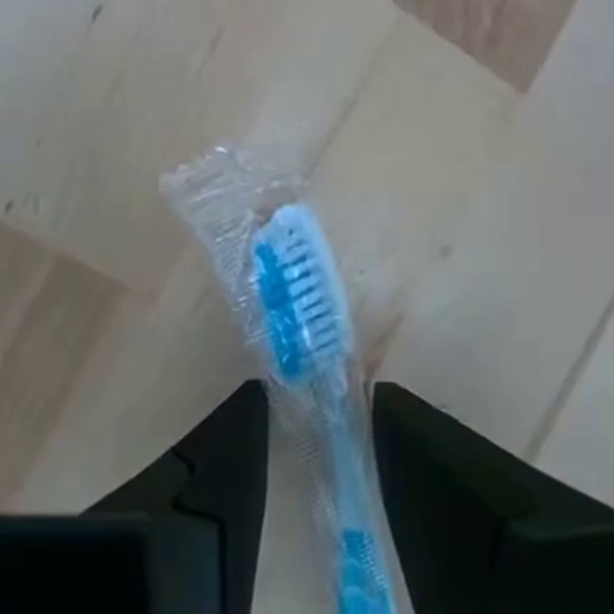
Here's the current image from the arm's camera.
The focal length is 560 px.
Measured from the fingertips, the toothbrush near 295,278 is 1.0 in away.
